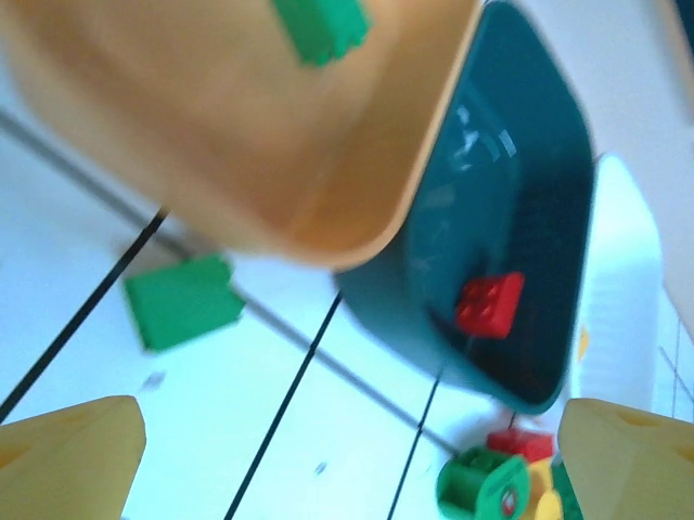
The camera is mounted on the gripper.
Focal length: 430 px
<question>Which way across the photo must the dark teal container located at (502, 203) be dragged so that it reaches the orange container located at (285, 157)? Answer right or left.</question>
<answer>left</answer>
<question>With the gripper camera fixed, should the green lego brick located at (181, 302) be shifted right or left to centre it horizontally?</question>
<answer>right</answer>
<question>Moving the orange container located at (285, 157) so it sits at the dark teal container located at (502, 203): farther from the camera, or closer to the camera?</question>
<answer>farther</answer>
